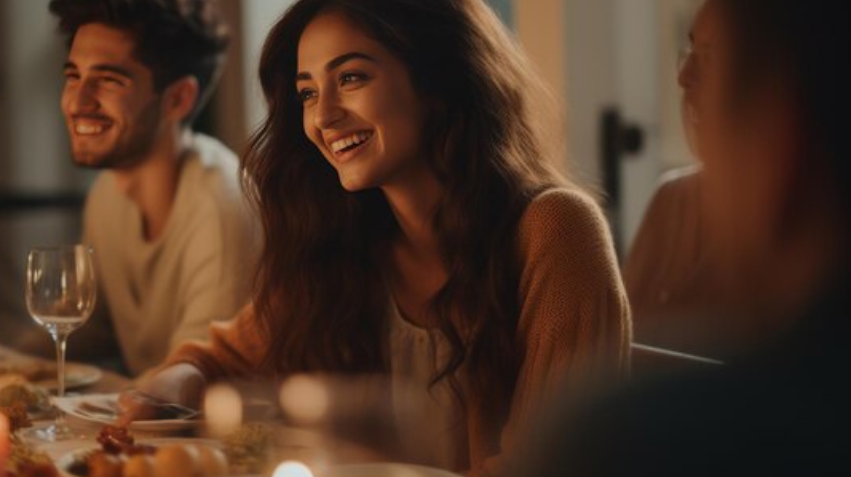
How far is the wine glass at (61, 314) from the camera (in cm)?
158.8
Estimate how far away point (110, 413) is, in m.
1.592
